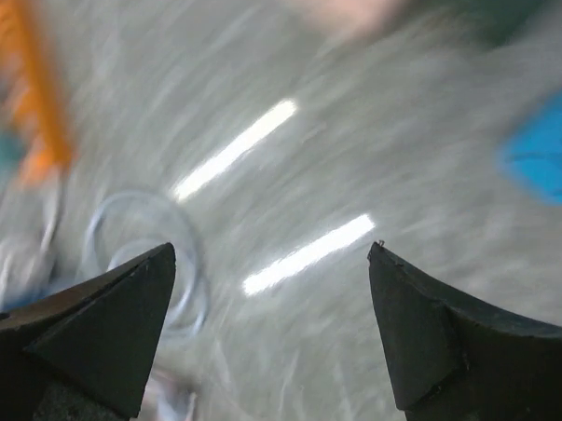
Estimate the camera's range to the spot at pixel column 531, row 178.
The spot at pixel column 531, row 178 is at a depth of 23.1 centimeters.
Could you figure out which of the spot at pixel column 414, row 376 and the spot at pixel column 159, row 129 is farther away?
Checking the spot at pixel column 414, row 376 against the spot at pixel column 159, row 129, the farther from the camera turns out to be the spot at pixel column 159, row 129.
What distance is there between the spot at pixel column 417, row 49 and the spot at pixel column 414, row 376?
The distance of the spot at pixel column 417, row 49 from the spot at pixel column 414, row 376 is about 21.5 centimeters.
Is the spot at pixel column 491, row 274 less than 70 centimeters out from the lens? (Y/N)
Y
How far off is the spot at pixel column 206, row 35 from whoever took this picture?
Relative to the camera, the spot at pixel column 206, row 35 sits at a depth of 27.6 centimeters.
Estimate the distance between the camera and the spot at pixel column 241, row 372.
The camera depth at the spot at pixel column 241, row 372 is 38.9 centimeters.
